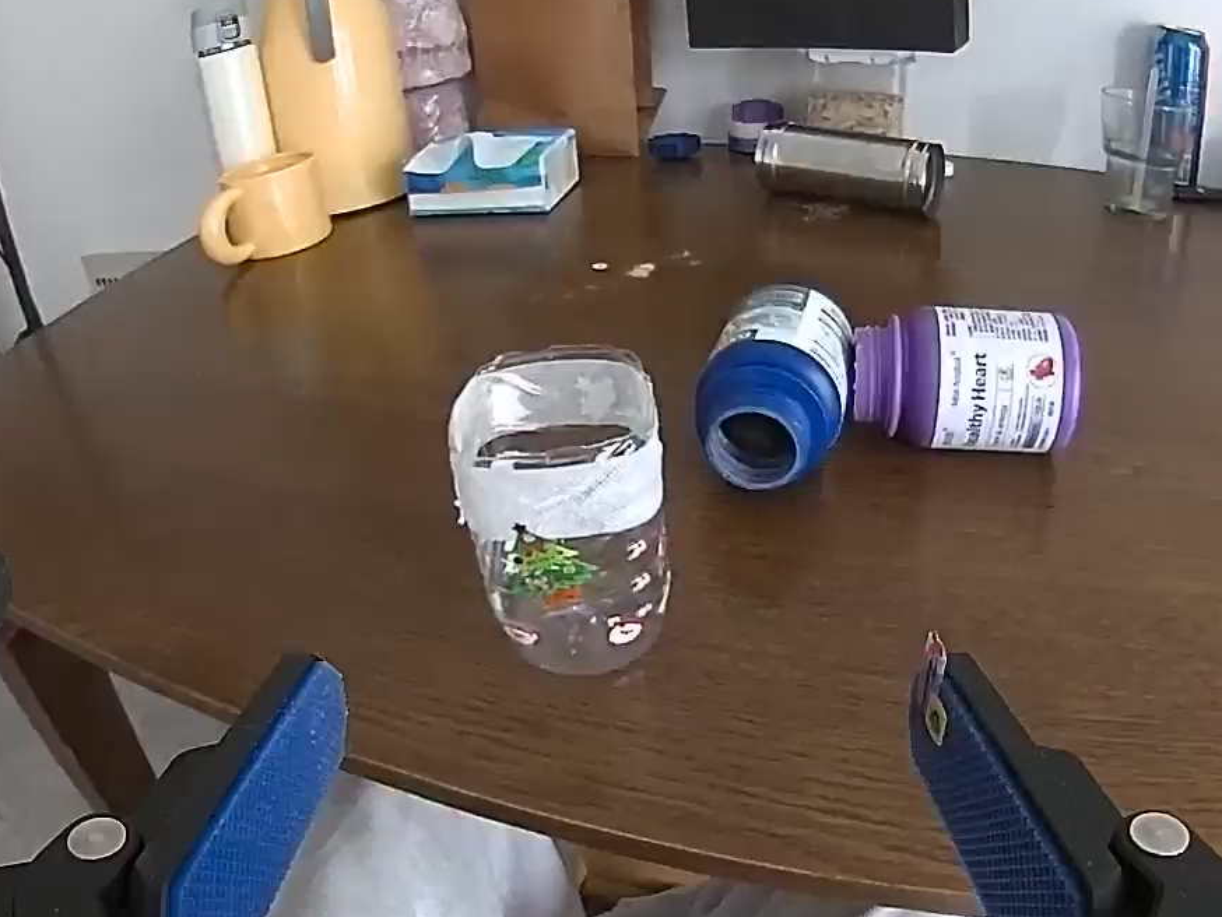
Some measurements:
Which vertical rule-of-thirds line is the yellow mug farther from: right or left? Answer: right
After exchanging the positions of the yellow mug and the purple bottle at (x=947, y=376), would the camera see the purple bottle at (x=947, y=376) as the more distant of the two? Answer: yes
In a mirror-image copy of the picture, is the yellow mug farther left than the purple bottle at (x=947, y=376)? Answer: no
In normalised coordinates running from -1 at the right edge to +1 at the left edge, is the purple bottle at (x=947, y=376)'s horizontal coordinate negative or positive? Answer: negative
